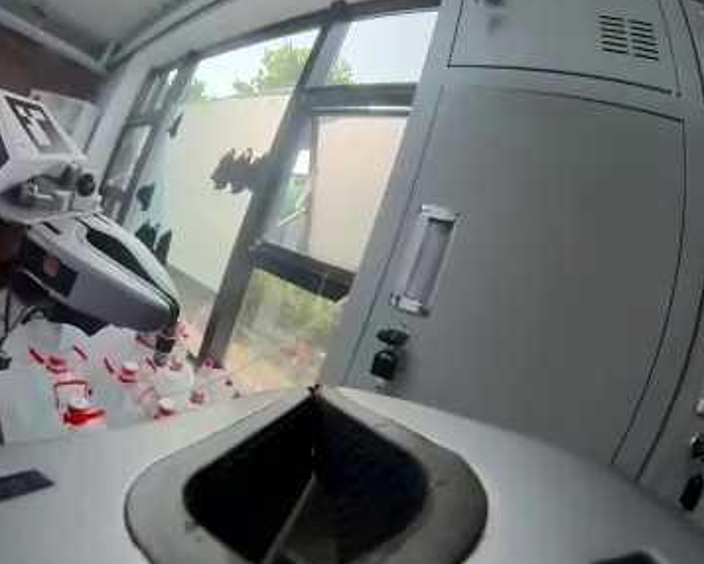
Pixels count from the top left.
Give me the direct distance from the surface at x=564, y=239 to the surface at x=442, y=164.
=> approximately 14 centimetres
What's the as-the-crow-flies distance from the surface at x=269, y=344 to the surface at x=265, y=64?
=> approximately 175 centimetres
Which one's nearer, the surface at x=399, y=2 or the surface at x=75, y=81?
=> the surface at x=399, y=2
how far behind the surface at x=564, y=239, depth-wise, is the surface at x=206, y=210?
=> approximately 137 centimetres
Could you estimate how far the surface at x=265, y=64 is from the camera?
=> approximately 159 centimetres
the depth at the surface at x=442, y=164?
=> approximately 29 centimetres
